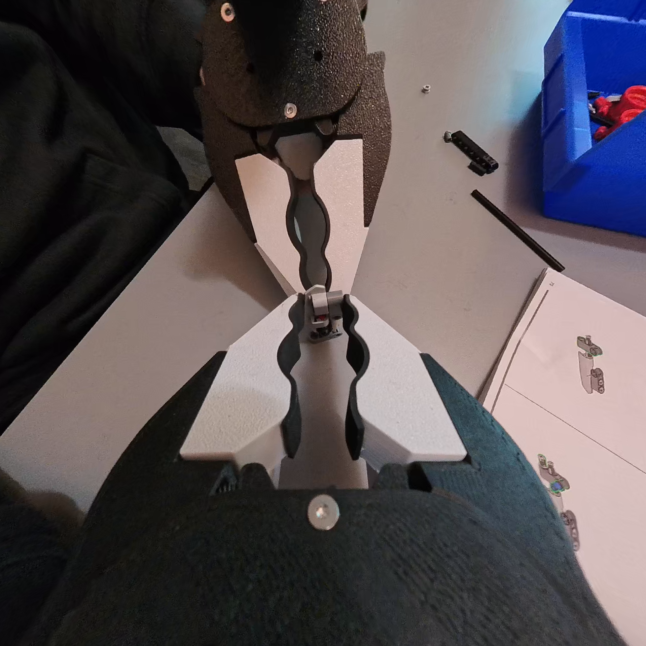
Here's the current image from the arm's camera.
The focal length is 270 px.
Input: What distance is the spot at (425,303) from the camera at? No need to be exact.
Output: Roughly 0.20 m.
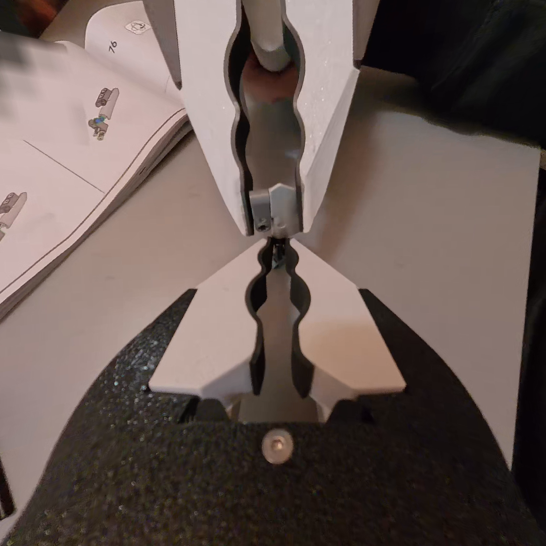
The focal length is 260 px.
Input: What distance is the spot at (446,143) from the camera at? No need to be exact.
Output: Roughly 0.20 m.
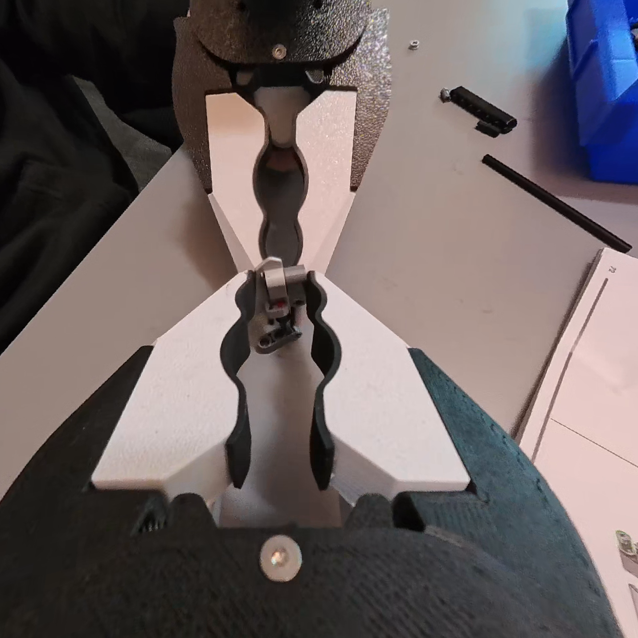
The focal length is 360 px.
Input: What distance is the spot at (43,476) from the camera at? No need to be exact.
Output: Roughly 0.06 m.
